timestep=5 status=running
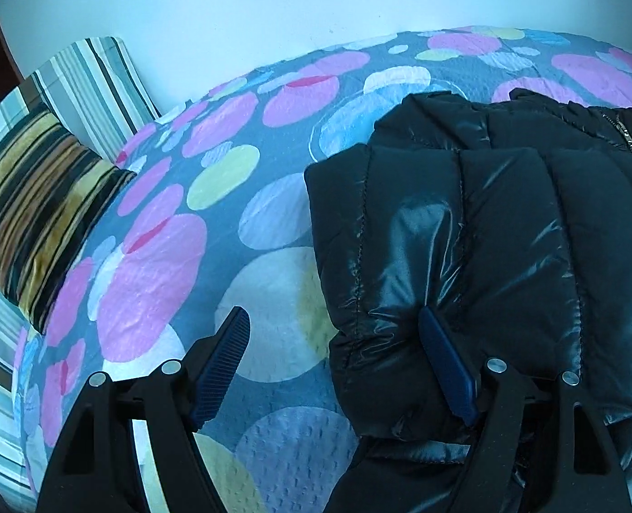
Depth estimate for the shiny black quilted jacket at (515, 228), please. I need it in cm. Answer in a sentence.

Relative to the camera, the shiny black quilted jacket at (515, 228) sits at a depth of 9.1 centimetres.

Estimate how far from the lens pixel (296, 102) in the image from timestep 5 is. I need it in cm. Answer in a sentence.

Looking through the camera, pixel (296, 102) in the image from timestep 5 is about 32.9 centimetres away.

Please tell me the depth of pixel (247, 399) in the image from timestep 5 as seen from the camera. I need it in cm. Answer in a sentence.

The z-distance from the camera to pixel (247, 399) in the image from timestep 5 is 13.5 centimetres.

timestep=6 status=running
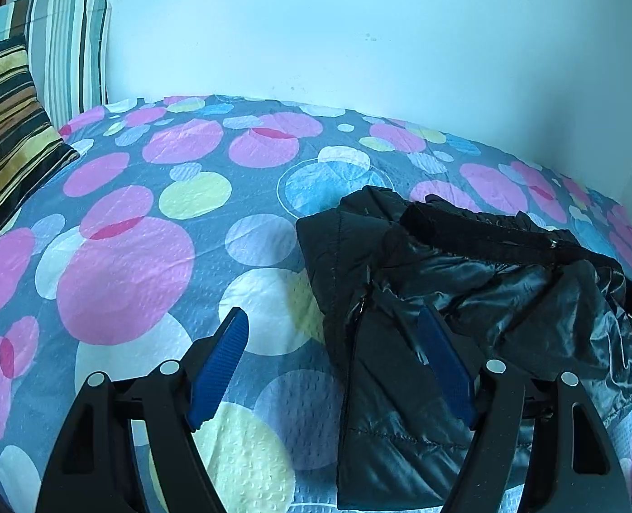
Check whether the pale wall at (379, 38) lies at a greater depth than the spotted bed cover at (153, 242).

yes

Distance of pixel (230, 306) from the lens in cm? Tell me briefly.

The camera depth at pixel (230, 306) is 23.0 centimetres.

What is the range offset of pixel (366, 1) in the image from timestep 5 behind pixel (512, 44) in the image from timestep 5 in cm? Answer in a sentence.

Taking pixel (512, 44) in the image from timestep 5 as the reference, pixel (366, 1) in the image from timestep 5 is farther away by 11.4 centimetres.

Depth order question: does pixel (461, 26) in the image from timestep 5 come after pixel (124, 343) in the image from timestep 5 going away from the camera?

yes

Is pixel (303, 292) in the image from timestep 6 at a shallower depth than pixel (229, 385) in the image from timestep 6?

no

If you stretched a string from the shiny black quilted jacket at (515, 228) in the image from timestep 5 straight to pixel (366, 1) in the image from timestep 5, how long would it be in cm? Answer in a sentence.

The Euclidean distance from the shiny black quilted jacket at (515, 228) in the image from timestep 5 to pixel (366, 1) in the image from timestep 5 measures 54.6 centimetres.

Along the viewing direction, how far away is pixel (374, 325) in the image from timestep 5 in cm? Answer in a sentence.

Measured from the camera, pixel (374, 325) in the image from timestep 5 is 10.5 centimetres away.

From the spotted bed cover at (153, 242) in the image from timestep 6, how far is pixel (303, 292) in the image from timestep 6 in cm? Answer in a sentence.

The spotted bed cover at (153, 242) in the image from timestep 6 and pixel (303, 292) in the image from timestep 6 are 17.3 centimetres apart.

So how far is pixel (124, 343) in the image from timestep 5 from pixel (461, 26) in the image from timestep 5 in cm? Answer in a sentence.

Taking depth into account, pixel (124, 343) in the image from timestep 5 and pixel (461, 26) in the image from timestep 5 are 68.4 centimetres apart.

